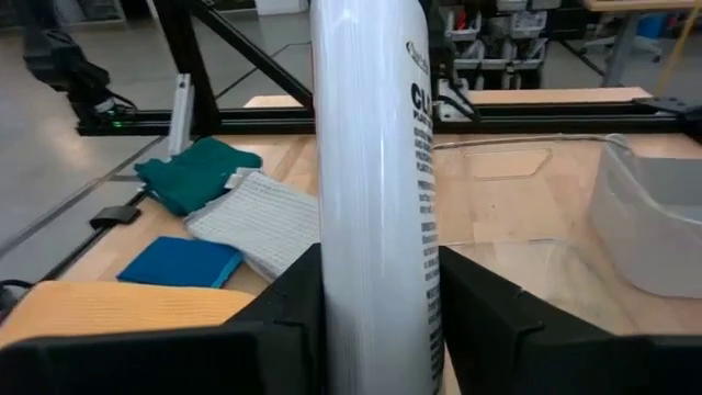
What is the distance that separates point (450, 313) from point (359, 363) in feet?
0.091

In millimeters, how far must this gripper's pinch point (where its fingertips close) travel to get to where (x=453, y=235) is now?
281

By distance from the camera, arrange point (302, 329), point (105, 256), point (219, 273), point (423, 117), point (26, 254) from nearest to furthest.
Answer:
1. point (302, 329)
2. point (423, 117)
3. point (219, 273)
4. point (105, 256)
5. point (26, 254)

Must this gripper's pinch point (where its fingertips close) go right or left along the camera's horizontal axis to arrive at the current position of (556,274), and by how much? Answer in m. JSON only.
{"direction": "right", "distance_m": 0.174}

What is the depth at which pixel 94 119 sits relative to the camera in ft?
2.166

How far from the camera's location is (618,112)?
0.533 m

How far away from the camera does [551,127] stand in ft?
1.729

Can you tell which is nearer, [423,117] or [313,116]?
[423,117]

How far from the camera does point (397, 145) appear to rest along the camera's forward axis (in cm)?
8.0

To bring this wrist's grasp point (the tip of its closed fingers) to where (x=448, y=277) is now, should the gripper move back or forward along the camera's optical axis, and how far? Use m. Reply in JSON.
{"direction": "back", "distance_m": 0.020}

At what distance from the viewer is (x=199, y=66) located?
56.9cm

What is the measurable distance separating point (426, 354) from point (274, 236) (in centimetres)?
30.2

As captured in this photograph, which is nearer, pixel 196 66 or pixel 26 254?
pixel 196 66

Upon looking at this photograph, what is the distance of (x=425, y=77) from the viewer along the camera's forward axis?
92 mm

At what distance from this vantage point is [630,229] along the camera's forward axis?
0.288 meters

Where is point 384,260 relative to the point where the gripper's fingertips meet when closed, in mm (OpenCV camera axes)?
(-4, -5, -33)

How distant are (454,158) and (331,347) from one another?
0.454 metres

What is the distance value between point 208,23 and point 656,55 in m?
3.934

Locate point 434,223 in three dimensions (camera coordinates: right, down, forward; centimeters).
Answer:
(2.1, 0.6, 8.9)

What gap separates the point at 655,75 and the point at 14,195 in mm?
4503

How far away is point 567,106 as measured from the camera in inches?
21.85

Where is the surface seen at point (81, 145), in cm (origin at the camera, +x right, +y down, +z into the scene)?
(-200.5, -39.7, 259.9)

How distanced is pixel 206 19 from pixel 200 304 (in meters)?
0.427

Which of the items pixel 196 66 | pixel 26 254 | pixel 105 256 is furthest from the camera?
pixel 26 254

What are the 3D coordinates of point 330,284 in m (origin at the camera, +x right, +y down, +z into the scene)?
(-0.005, 0.019, 0.079)

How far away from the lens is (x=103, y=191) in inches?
82.61

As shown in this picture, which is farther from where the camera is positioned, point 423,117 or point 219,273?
point 219,273
